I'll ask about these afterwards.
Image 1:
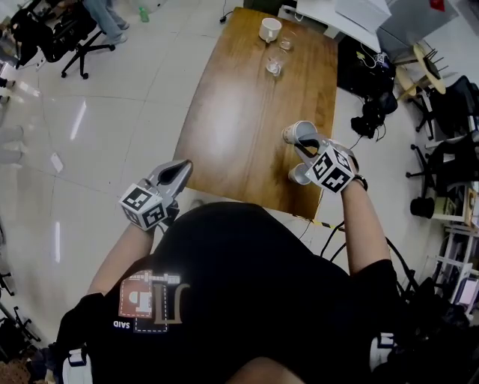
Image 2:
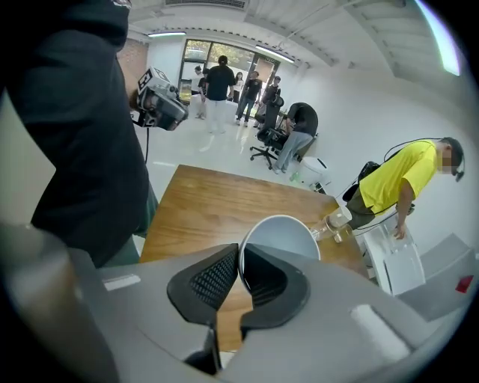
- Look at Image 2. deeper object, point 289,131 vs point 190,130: point 190,130
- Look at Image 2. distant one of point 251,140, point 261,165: point 251,140
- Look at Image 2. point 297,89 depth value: 10.0 feet
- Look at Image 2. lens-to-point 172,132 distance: 6.7 feet
